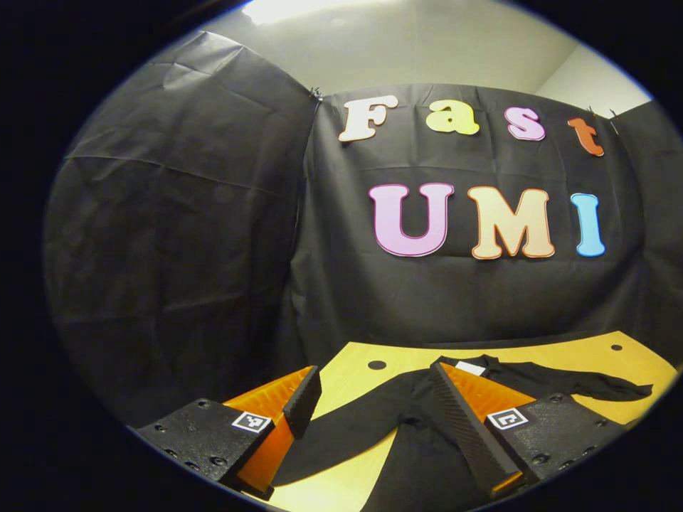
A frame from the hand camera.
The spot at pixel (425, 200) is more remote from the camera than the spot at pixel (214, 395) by 31.8 centimeters.
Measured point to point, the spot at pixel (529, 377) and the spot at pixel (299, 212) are 106.3 centimeters apart.
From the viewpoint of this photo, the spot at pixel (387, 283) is 78.6 centimeters away.
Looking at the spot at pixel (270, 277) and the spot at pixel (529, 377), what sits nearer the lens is the spot at pixel (529, 377).
